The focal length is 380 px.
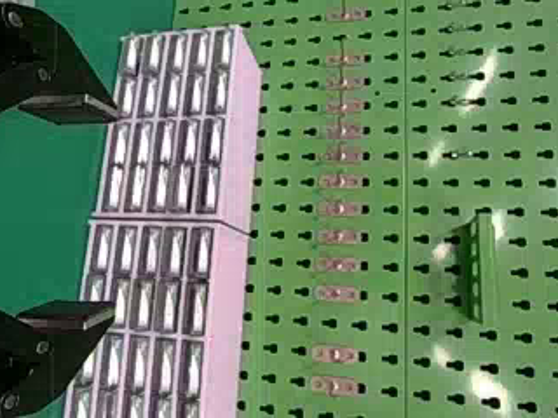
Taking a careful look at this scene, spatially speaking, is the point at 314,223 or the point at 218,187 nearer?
the point at 218,187

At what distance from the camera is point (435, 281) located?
2.031 ft

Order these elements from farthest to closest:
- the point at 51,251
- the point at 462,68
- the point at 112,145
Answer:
the point at 462,68
the point at 112,145
the point at 51,251

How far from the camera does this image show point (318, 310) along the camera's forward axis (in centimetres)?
64.8

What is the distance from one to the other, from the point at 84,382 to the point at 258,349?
27.3cm

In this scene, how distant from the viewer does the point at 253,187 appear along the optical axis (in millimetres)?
719

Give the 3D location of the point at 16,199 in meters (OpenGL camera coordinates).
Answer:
(-0.334, 0.012, -0.475)

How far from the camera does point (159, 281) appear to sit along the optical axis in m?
0.546

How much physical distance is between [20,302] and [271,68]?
590mm

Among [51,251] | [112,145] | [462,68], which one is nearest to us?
[51,251]

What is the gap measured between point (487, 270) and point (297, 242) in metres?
0.304

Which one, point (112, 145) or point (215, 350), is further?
point (112, 145)

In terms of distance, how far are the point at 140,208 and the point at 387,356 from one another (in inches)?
18.22

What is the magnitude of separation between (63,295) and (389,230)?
1.725 ft

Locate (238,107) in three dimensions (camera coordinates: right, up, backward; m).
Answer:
(-0.068, 0.170, -0.629)

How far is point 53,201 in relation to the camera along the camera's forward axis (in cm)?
53.1

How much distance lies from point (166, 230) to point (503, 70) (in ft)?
2.103

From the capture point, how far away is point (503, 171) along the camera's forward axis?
0.633 meters

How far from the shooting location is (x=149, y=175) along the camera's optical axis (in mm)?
595

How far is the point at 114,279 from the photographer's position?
0.565 meters

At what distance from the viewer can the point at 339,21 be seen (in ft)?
2.479

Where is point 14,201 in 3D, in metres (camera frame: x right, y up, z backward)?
(-0.334, 0.010, -0.471)
